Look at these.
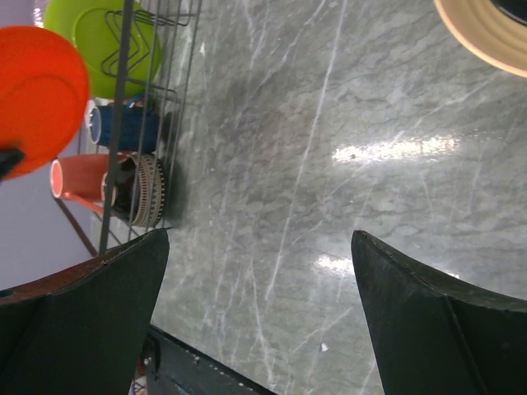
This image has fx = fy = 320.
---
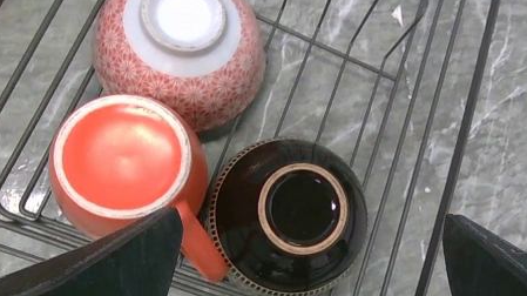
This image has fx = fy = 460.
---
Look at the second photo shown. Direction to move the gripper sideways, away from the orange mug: right.
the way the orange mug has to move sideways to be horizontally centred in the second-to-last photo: right.
